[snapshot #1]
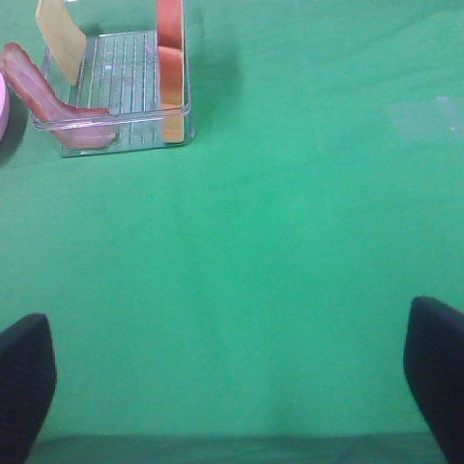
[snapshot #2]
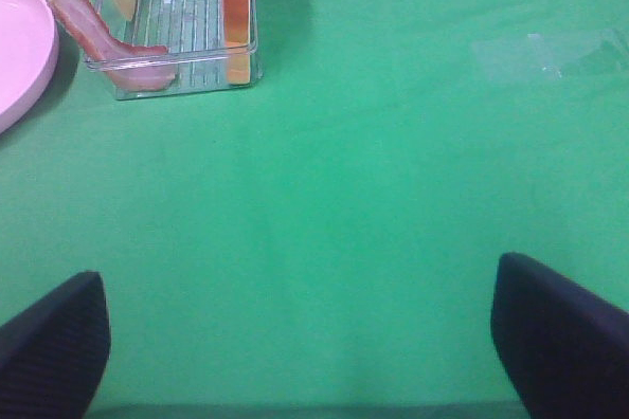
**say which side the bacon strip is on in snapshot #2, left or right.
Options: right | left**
left

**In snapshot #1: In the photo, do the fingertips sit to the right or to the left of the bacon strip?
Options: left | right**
right

